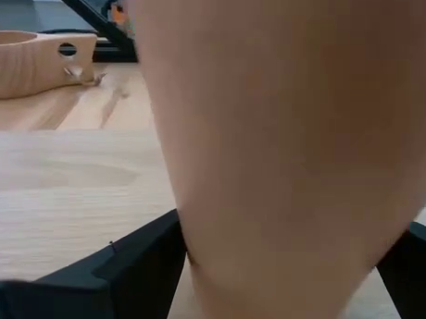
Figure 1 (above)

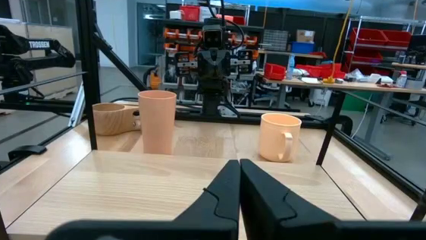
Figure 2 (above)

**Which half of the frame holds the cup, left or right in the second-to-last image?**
left

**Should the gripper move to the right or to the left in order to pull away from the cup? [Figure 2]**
left

